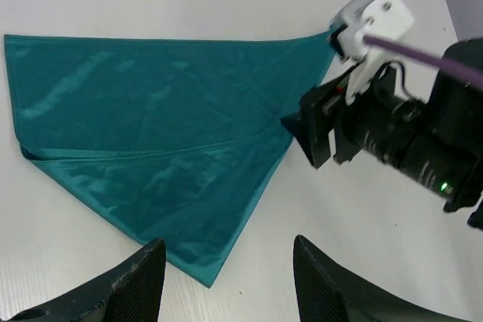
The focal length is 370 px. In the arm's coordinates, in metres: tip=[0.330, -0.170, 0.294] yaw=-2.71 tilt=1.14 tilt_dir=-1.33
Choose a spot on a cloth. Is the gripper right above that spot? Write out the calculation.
Cloth: pixel (161, 132)
Spot straight below the gripper: (134, 264)
Error right in the picture ≈ 0.023 m
Error up in the picture ≈ 0.155 m
Picture right, in the arm's axes = (cos(yaw), sin(yaw)) = (cos(-2.71), sin(-2.71)) = (-0.908, -0.418)
Picture up, in the arm's axes = (-sin(yaw), cos(yaw)) = (0.418, -0.908)
Move = error right * picture right + error up * picture up = 0.023 * (-0.908, -0.418) + 0.155 * (0.418, -0.908) = (0.044, -0.150) m
Target = tip + move = (0.330, -0.170) + (0.044, -0.150) = (0.374, -0.320) m
Distance to move = sqrt(0.044^2 + (-0.150)^2) = 0.156 m
Lined up (within 0.02 m)? 0.156 >= 0.02, so no
